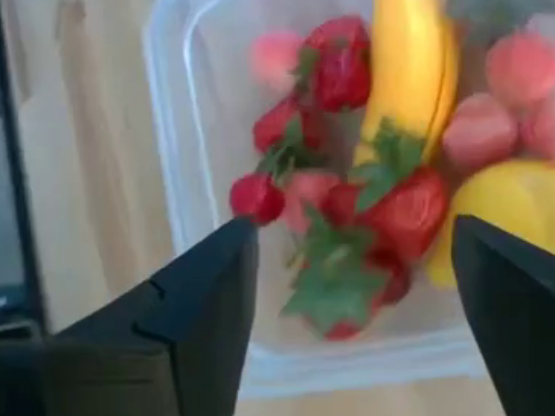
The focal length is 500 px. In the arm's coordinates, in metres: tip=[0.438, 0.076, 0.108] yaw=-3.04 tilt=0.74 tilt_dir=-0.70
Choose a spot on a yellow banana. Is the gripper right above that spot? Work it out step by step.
Yellow banana: at (412, 32)
Going straight down, the gripper lands at: (492, 231)
Error right in the image ≈ -0.017 m
Error up in the image ≈ 0.075 m
Image right, in the arm's axes = (cos(yaw), sin(yaw)) = (cos(-3.04), sin(-3.04)) = (-0.995, -0.101)
Image up, in the arm's axes = (-sin(yaw), cos(yaw)) = (0.101, -0.995)
Move = error right × image right + error up × image up = -0.017 × (-0.995, -0.101) + 0.075 × (0.101, -0.995) = (0.024, -0.073) m
Goal = tip + move = (0.438, 0.076) + (0.024, -0.073) = (0.462, 0.003) m
Length of the move = √(0.024² + (-0.073)²) = 0.077 m
Lined up (within 0.02 m)? 0.077 ≥ 0.02, so no
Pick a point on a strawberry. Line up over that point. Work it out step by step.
Strawberry: at (525, 66)
Going straight down, the gripper lands at: (492, 231)
Error right in the image ≈ 0.020 m
Error up in the image ≈ 0.058 m
Image right, in the arm's axes = (cos(yaw), sin(yaw)) = (cos(-3.04), sin(-3.04)) = (-0.995, -0.101)
Image up, in the arm's axes = (-sin(yaw), cos(yaw)) = (0.101, -0.995)
Move = error right × image right + error up × image up = 0.020 × (-0.995, -0.101) + 0.058 × (0.101, -0.995) = (-0.014, -0.060) m
Goal = tip + move = (0.438, 0.076) + (-0.014, -0.060) = (0.424, 0.016) m
Length of the move = √((-0.014)² + (-0.060)²) = 0.062 m
Already lined up (within 0.02 m)? 0.062 ≥ 0.02, so no
